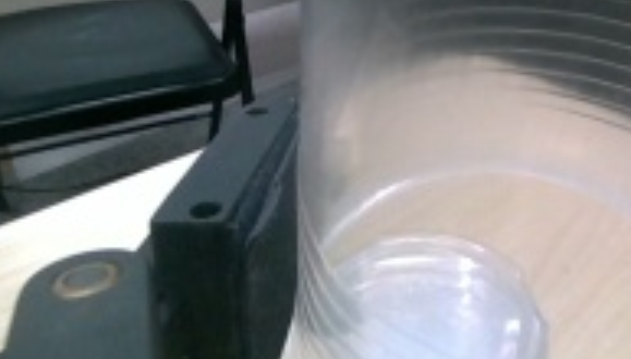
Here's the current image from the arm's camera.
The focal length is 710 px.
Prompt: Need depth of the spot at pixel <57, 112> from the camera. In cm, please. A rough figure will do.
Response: 110cm

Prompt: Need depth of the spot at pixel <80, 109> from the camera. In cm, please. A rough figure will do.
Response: 111cm

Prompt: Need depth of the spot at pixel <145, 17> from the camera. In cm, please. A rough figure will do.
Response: 133cm

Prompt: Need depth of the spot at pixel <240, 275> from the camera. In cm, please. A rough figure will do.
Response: 8cm

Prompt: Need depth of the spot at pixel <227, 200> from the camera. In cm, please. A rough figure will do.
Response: 8cm

